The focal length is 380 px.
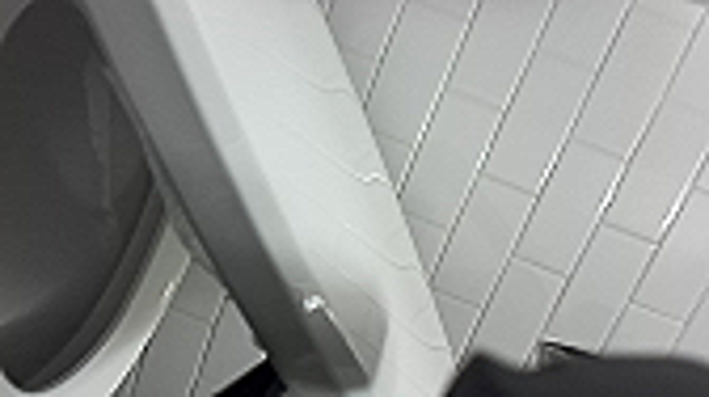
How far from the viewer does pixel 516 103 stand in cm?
48.5

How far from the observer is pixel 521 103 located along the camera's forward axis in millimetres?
484
